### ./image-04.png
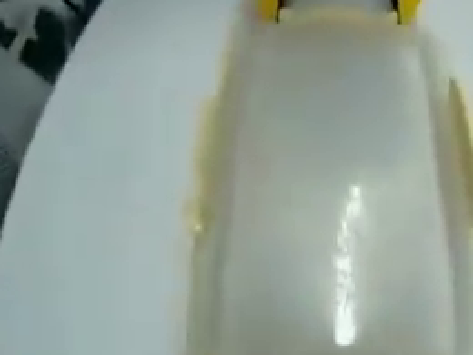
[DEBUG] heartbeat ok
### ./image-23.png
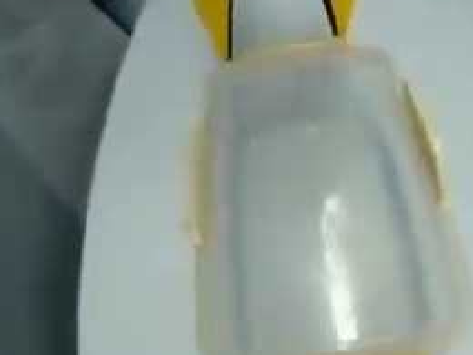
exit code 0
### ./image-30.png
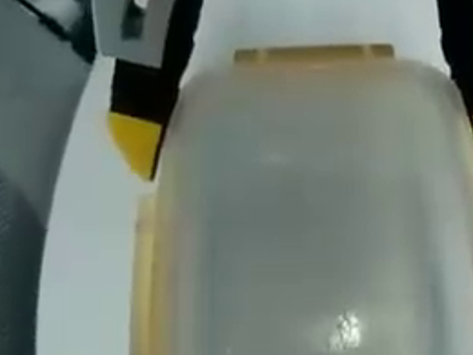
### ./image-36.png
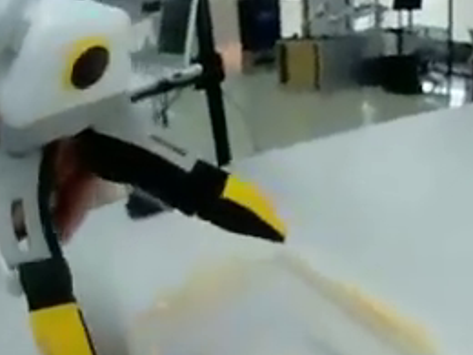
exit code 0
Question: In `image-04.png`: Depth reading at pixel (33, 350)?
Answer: The camera is 5.9 in from pixel (33, 350).

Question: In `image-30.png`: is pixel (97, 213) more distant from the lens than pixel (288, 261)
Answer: Yes.

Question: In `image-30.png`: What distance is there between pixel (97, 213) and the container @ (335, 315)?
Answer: About 6.1 in, straight-line.

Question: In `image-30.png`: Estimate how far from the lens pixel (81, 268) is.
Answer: Looks like 7.9 in.

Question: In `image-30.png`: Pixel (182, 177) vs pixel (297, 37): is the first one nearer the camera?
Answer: Yes.

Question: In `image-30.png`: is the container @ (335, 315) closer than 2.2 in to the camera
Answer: No.

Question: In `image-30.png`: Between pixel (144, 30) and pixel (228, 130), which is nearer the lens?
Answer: Pixel (144, 30), by the look of it.

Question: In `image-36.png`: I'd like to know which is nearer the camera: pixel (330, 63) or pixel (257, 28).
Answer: The closer one is pixel (330, 63).

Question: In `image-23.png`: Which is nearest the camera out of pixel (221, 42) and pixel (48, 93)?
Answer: Pixel (221, 42) is in front.

